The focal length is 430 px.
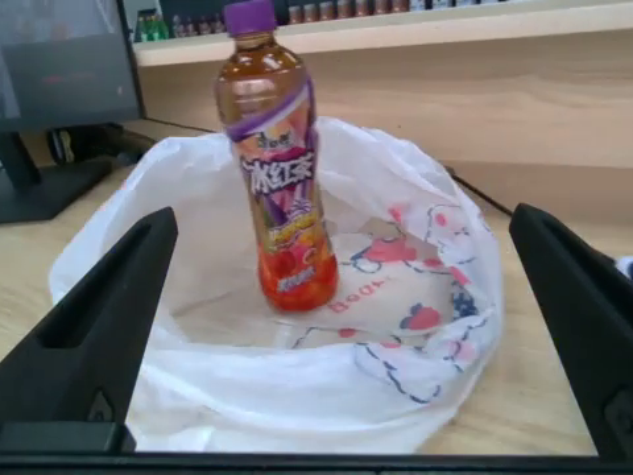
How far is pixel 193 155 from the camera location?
0.345 m

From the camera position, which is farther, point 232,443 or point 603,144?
point 603,144

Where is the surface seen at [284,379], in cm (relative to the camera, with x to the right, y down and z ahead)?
(-1.9, 8.2, 24.7)

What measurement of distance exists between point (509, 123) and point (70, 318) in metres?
0.528

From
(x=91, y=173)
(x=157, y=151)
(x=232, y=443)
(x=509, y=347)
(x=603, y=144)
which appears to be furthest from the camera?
(x=91, y=173)

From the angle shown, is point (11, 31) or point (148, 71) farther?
point (148, 71)

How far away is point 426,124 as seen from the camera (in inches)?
21.57

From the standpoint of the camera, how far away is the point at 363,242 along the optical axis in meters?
0.414

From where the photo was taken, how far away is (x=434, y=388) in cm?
23.7

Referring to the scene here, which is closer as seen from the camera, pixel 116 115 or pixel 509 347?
pixel 509 347

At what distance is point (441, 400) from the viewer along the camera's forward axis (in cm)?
23.4

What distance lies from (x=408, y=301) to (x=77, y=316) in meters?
0.283

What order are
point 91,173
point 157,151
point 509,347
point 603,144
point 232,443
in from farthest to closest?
1. point 91,173
2. point 603,144
3. point 157,151
4. point 509,347
5. point 232,443

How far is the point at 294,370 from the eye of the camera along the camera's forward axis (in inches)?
9.87

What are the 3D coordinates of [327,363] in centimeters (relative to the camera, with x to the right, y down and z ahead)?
(0.6, 7.4, 25.3)

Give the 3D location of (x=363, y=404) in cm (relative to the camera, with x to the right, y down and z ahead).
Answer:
(2.6, 9.2, 23.7)

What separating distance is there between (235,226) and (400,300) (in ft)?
0.552

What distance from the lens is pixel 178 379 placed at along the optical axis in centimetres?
23.8

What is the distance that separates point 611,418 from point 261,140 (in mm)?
227

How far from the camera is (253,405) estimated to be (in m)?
0.236

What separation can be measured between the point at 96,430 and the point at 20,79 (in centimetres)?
64.2

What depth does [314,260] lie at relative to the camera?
324 millimetres

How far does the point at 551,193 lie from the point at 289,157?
1.057 feet
